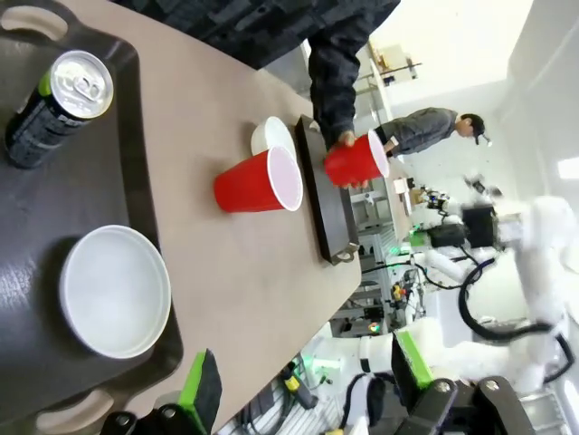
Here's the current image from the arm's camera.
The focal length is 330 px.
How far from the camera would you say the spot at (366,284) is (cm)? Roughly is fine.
256 cm
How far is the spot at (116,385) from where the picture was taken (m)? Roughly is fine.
0.28 m
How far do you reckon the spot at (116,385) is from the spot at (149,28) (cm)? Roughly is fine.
48 cm
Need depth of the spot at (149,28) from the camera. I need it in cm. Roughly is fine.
40 cm
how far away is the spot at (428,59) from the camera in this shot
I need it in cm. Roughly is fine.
346 cm
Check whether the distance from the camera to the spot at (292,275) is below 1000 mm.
yes
